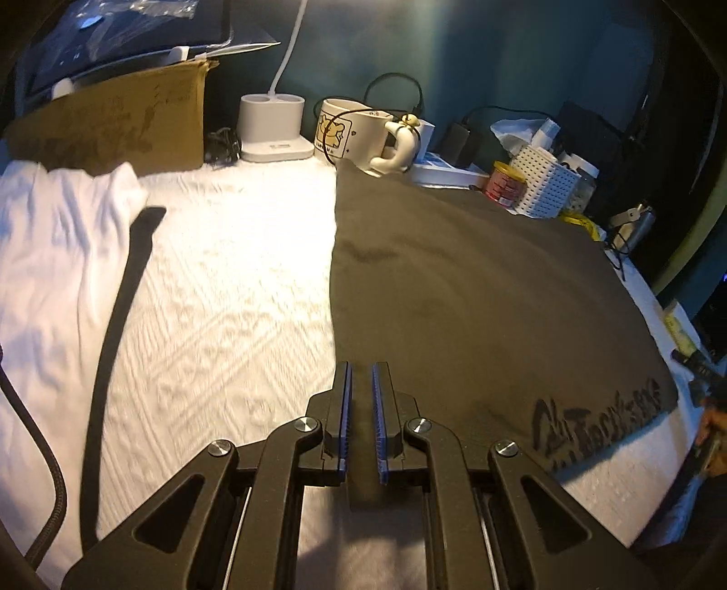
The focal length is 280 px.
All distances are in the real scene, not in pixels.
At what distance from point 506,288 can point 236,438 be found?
23.2 cm

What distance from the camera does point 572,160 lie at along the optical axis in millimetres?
341

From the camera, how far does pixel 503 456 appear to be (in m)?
0.06

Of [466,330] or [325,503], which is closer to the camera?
[325,503]

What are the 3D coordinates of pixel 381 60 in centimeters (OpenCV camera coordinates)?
(2.6, -32.8, 27.6)

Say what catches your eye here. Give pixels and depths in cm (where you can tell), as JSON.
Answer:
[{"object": "white garment", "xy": [54, 253]}, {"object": "dark strap", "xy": [122, 290], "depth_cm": 13.8}, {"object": "white textured cover", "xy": [226, 282], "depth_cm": 17.1}, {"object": "dark grey garment", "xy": [477, 290], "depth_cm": 21.0}, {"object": "cardboard box", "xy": [113, 122]}]

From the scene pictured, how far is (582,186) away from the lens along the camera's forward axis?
0.36m

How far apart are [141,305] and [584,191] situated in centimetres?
63.2

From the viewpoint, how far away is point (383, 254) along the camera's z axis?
0.675ft

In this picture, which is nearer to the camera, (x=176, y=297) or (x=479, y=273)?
(x=176, y=297)

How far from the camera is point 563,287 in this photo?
263 millimetres

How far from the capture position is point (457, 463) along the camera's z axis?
0.06 meters

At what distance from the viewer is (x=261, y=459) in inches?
2.46

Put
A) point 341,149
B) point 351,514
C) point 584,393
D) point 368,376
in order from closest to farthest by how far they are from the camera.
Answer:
1. point 351,514
2. point 368,376
3. point 584,393
4. point 341,149

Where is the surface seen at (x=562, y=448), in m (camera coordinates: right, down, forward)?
(0.133, 0.098, 0.131)

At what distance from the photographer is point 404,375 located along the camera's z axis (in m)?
0.15

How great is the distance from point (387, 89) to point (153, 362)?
0.42m
